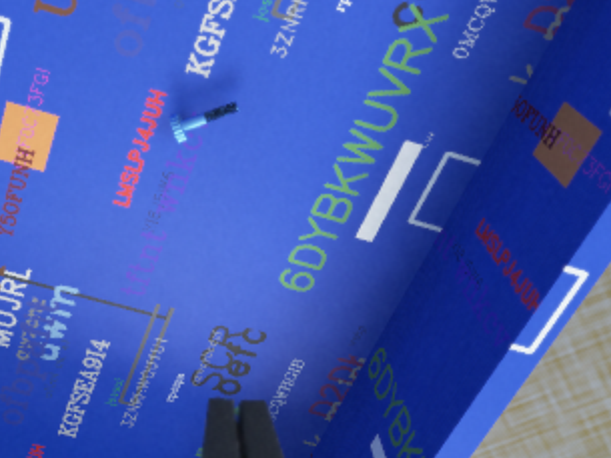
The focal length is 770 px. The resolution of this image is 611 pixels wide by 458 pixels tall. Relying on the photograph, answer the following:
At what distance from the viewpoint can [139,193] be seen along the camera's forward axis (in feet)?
0.66

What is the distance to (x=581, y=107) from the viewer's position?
0.18 m

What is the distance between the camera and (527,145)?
0.637ft

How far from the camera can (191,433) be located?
24.8cm

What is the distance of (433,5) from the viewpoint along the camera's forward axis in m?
0.19

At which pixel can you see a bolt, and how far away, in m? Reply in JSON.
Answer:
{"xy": [199, 121], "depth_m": 0.187}

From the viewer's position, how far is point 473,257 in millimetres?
203

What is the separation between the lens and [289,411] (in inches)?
9.77
